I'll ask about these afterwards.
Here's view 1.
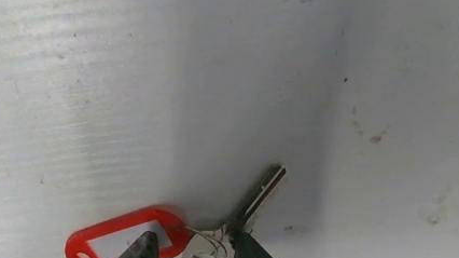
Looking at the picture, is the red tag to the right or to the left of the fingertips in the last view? left
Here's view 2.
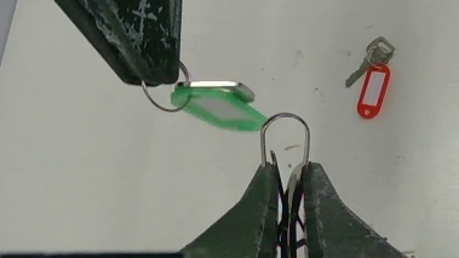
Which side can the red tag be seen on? right
